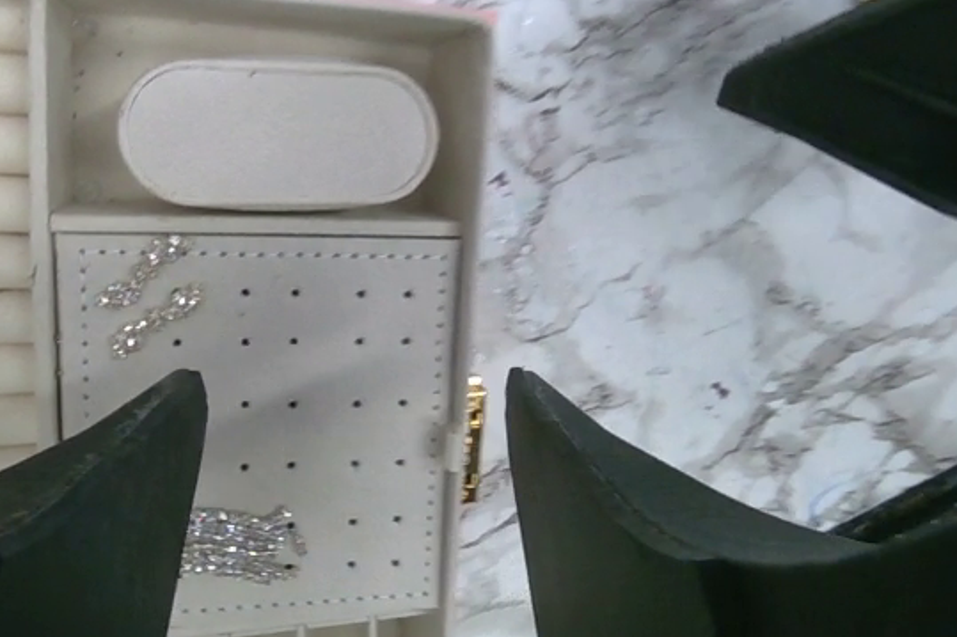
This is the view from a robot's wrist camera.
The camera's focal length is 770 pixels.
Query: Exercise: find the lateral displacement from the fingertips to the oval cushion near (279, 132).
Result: Approximately 0.7 in to the left.
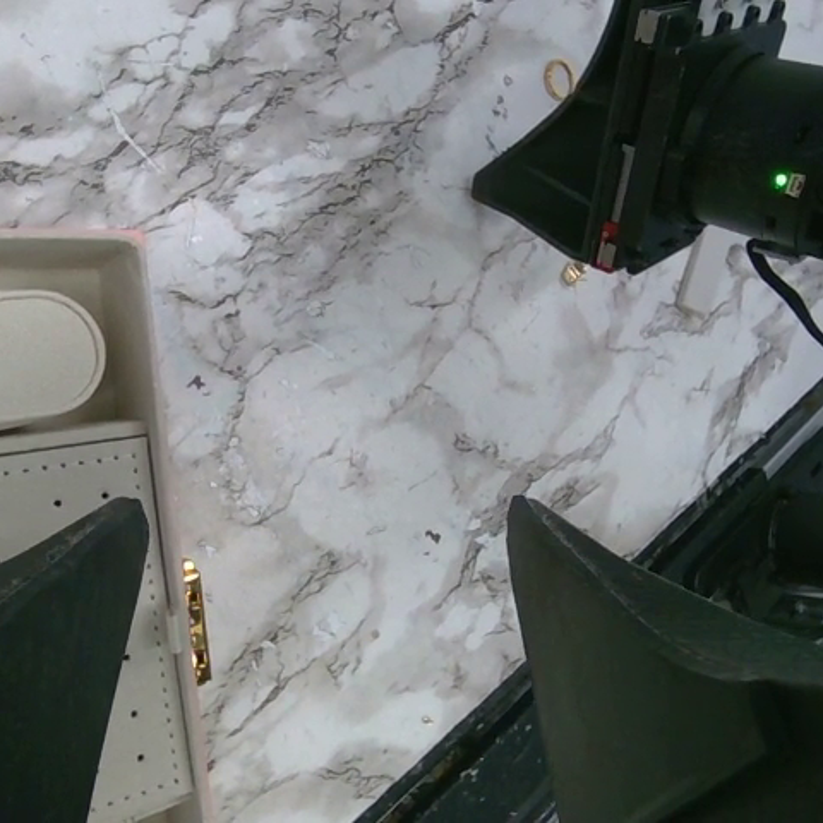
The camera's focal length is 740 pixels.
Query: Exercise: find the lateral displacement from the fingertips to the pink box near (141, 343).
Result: Approximately 2.0 in to the left.
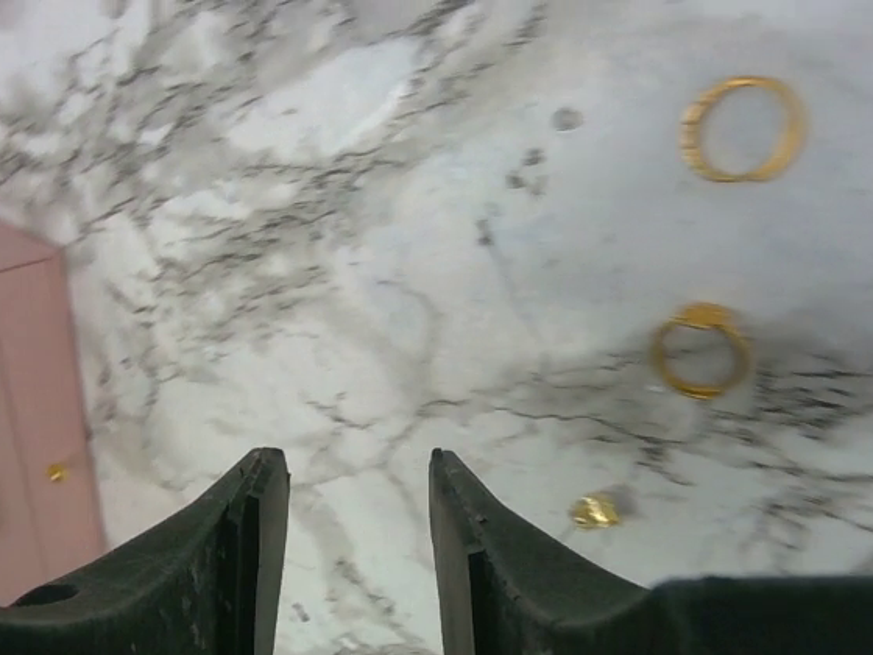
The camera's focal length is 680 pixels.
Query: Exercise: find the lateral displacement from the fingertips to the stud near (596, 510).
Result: Approximately 2.6 in to the right.
